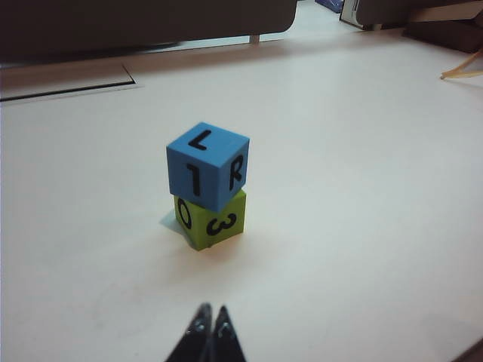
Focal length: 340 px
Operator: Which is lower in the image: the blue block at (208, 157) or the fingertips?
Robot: the fingertips
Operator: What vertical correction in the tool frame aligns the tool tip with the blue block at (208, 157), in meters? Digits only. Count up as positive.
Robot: -0.033
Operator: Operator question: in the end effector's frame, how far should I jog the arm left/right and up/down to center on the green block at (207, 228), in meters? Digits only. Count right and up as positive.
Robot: [-0.029, -0.104]
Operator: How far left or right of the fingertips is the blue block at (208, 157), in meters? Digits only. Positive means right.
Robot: -0.023
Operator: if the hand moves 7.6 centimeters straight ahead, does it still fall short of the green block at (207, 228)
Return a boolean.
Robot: true
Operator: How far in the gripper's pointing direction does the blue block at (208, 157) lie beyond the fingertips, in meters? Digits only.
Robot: 0.175
